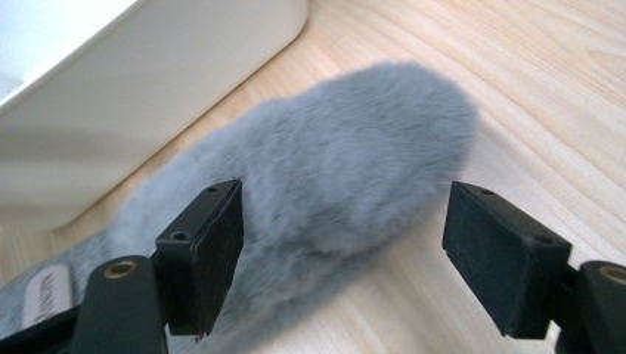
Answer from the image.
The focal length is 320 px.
Compare point (x=291, y=157) with point (x=174, y=226): which one is closer to the camera?
Point (x=174, y=226)
How far is point (x=558, y=269) from where the picture was taken? No need to be exact.
7 cm
What's the straight distance from point (x=558, y=269) over to point (x=579, y=176)? No need to be exact.
12 cm
Where along the depth axis is point (x=579, y=176), counting from the camera? No need to be exact.
16 cm
